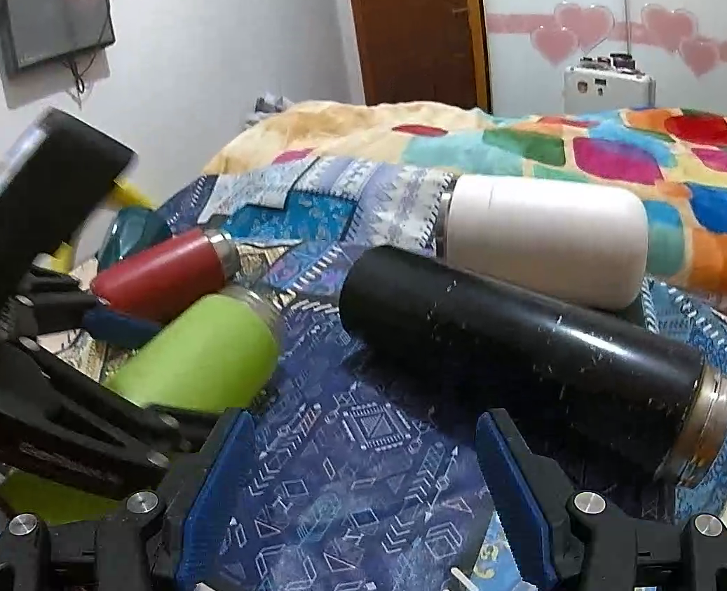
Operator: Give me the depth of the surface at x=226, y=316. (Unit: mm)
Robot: Looks like 220 millimetres.
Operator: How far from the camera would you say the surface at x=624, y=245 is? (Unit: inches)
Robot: Close to 9 inches.
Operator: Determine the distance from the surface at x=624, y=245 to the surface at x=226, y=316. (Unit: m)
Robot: I'd say 0.23 metres.
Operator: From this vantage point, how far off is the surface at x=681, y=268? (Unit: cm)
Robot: 47 centimetres.
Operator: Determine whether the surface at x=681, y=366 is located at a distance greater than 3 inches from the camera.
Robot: Yes
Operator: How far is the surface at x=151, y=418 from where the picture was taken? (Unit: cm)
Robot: The surface at x=151, y=418 sits about 13 centimetres away.
